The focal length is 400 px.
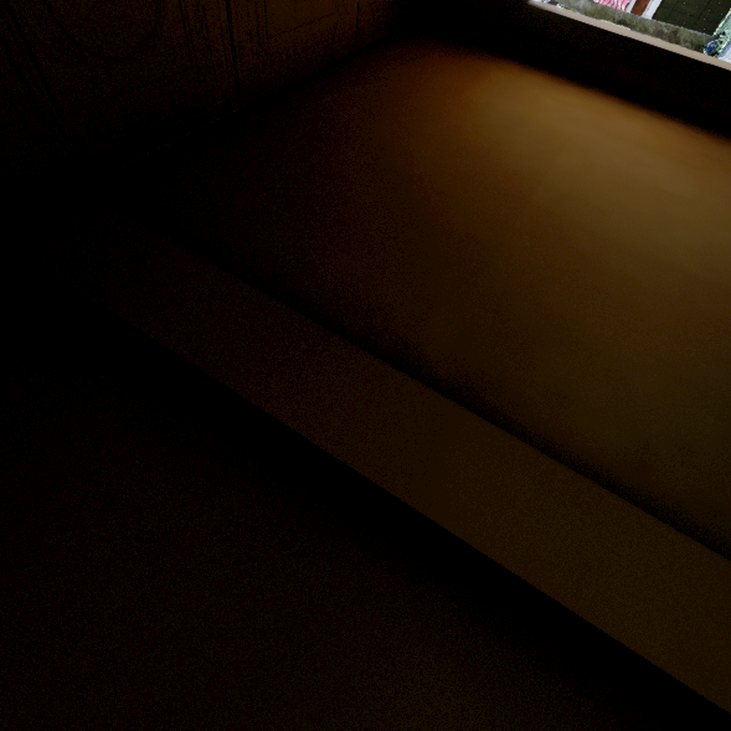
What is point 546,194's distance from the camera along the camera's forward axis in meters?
1.76

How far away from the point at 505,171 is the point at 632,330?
937mm

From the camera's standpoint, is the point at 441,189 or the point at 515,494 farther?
the point at 441,189

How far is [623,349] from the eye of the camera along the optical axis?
1304mm

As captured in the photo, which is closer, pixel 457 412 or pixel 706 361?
pixel 457 412

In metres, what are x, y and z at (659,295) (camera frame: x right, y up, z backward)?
(1.09, 0.26, -1.47)

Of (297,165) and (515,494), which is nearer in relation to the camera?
(515,494)

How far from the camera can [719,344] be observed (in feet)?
4.51

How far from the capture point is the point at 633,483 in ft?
3.43

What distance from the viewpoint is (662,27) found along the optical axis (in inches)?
572

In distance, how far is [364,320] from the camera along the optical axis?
1229 millimetres

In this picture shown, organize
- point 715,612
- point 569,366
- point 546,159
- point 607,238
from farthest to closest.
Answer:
point 546,159
point 607,238
point 569,366
point 715,612

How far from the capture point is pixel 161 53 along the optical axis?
1.39m

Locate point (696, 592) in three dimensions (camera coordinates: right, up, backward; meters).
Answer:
(0.71, -0.49, -0.87)

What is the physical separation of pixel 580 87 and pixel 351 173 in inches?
74.4

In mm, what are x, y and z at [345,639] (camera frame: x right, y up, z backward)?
(-38, -536, -784)

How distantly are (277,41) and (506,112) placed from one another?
4.07 ft

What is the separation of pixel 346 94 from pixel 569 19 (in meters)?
1.57

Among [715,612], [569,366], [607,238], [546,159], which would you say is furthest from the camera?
[546,159]

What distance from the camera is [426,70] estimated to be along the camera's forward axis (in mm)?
2340

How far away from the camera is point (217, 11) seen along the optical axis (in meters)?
1.49

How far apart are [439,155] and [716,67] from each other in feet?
6.05

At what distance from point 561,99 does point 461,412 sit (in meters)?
2.33
